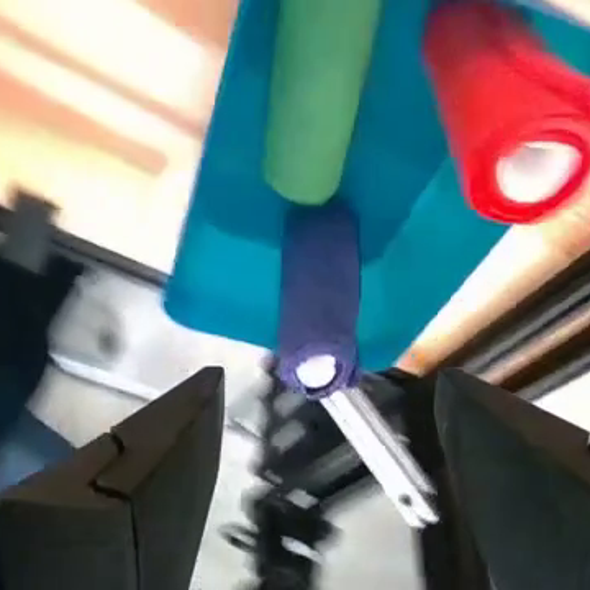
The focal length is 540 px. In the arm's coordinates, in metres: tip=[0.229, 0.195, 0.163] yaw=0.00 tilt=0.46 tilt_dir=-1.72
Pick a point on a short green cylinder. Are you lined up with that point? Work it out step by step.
Short green cylinder: at (313, 99)
Where the gripper would land: (336, 84)
Gap right in the image: about -0.008 m
Gap up in the image: about -0.006 m
Image right, in the arm's axes = (cos(yaw), sin(yaw)) = (cos(0.00), sin(0.00)) = (1.000, 0.000)
Image up, in the arm's axes = (-sin(yaw), cos(yaw)) = (0.000, 1.000)
Move = gap right * image right + gap up * image up = -0.008 * (1.000, 0.000) + (-0.006) * (0.000, 1.000) = (-0.008, -0.006) m
Goal = tip + move = (0.229, 0.195) + (-0.008, -0.006) = (0.221, 0.189) m
Length of the move = sqrt((-0.008)^2 + (-0.006)^2) = 0.010 m
Lined up (within 0.02 m)? 0.010 < 0.02, so yes
